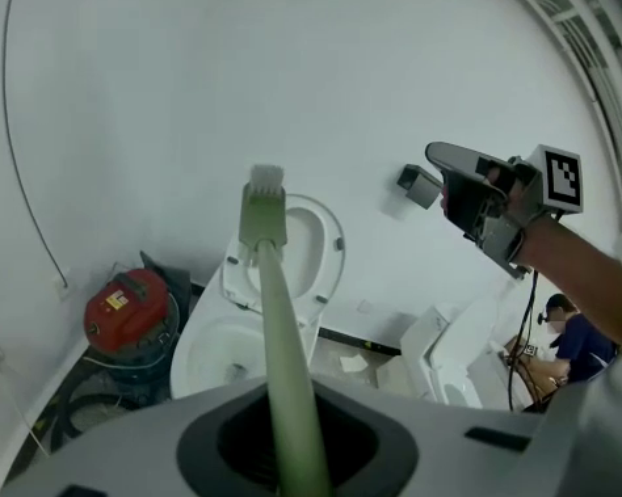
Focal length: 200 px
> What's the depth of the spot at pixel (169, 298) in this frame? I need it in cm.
57.4 centimeters
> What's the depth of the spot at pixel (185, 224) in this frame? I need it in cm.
90.8 centimeters
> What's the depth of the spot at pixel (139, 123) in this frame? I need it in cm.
56.8 centimeters
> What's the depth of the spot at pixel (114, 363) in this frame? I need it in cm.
34.8 centimeters
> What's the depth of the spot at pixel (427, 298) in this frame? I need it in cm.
117.0 centimeters
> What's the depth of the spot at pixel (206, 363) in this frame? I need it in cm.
51.1 centimeters
